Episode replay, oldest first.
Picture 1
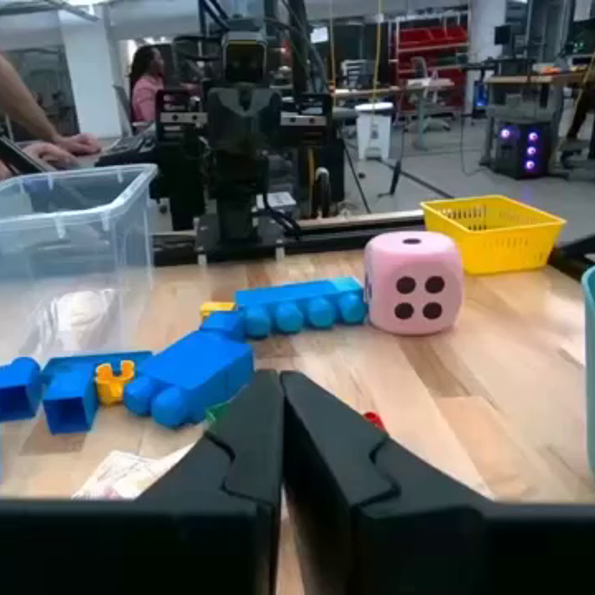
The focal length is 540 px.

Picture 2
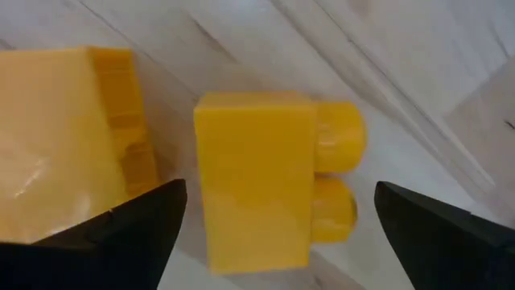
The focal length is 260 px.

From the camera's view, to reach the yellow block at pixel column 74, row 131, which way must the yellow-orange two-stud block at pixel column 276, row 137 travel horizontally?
Left.
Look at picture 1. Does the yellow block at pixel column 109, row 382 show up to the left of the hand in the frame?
Yes.
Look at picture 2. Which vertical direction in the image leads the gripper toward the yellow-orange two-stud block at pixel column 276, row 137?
Up.
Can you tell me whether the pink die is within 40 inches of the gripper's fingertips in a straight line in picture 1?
Yes.
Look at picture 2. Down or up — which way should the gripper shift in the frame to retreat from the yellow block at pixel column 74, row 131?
Down.
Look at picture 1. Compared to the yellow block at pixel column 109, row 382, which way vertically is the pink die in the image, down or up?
Up.
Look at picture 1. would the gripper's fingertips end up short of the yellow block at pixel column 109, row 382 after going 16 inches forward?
No.
